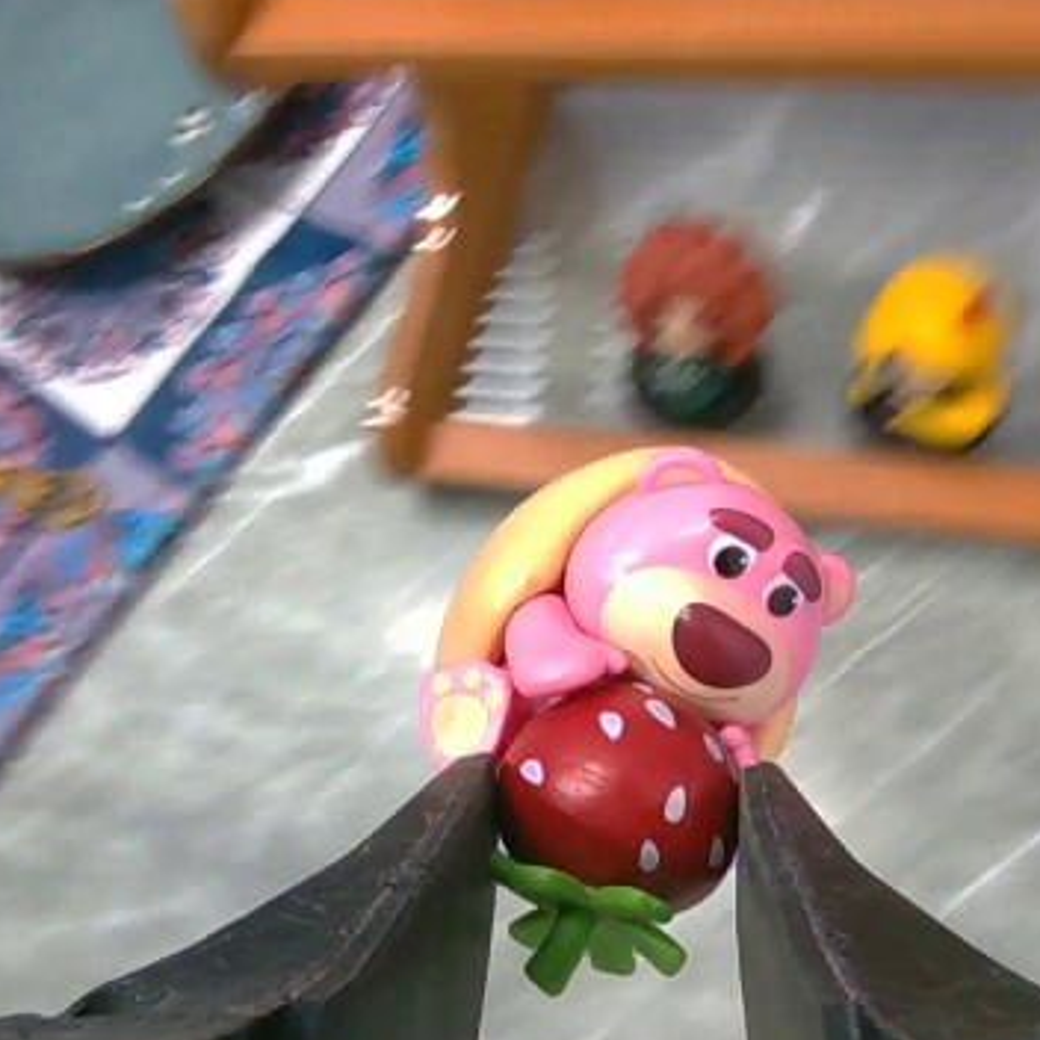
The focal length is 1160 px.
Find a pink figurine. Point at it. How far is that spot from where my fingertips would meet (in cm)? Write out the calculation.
Where the fingertips would meet: at (613, 788), depth ≈ 14.9 cm
Pink figurine: at (648, 568), depth ≈ 14.8 cm
Ahead = object depth − fingertip depth = 14.8 − 14.9 = -0.1 cm
Right of the fingertips ≈ 0.5 cm
Down from the fingertips ≈ -2.8 cm
Distance = √(ahead² + right² + down²) = √((-0.1)² + 0.5² + (-2.8)²) = 2.8 cm
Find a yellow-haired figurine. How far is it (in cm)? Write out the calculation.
Position in the image: (932, 382)
Edge pixels: (858, 339), (1004, 360)
Apparent span = √((1004 − 858)² + (360 − 339)²) = 148 px
True span ≈ 3.9 cm
Depth = focal length × true span / apparent span = 1160 × 3.9 / 148 = 30.6 cm
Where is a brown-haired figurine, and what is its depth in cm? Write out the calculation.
Position in the image: (695, 288)
Edge pixels: (697, 220), (697, 426)
Apparent span = 426 − 220 = 206 px
True span ≈ 6.3 cm
Depth = focal length × true span / apparent span = 1160 × 6.3 / 206 = 35.5 cm
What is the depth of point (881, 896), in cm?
9.8
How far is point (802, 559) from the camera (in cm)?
15.2
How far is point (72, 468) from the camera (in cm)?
44.0
